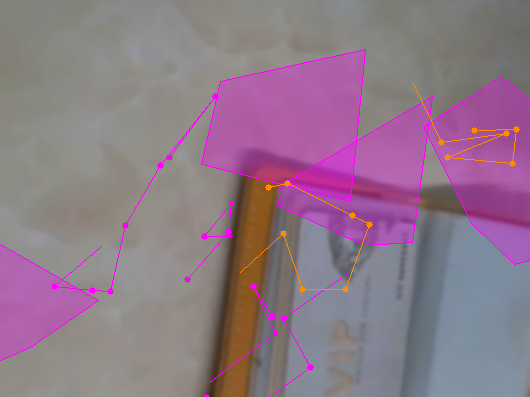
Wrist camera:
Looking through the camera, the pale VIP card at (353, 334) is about two hundred thirty-nine millimetres away.
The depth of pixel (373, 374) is two hundred forty-five millimetres.
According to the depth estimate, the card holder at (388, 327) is two hundred forty-nine millimetres from the camera.
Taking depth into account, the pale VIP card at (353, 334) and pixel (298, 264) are thirty-six millimetres apart.
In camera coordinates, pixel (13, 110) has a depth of one hundred eighty-four millimetres.
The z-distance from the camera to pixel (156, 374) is two hundred ten millimetres.
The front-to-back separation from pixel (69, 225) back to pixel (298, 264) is thirty-two millimetres.
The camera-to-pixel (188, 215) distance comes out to two hundred fourteen millimetres.
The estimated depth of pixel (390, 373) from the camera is two hundred fifty millimetres.
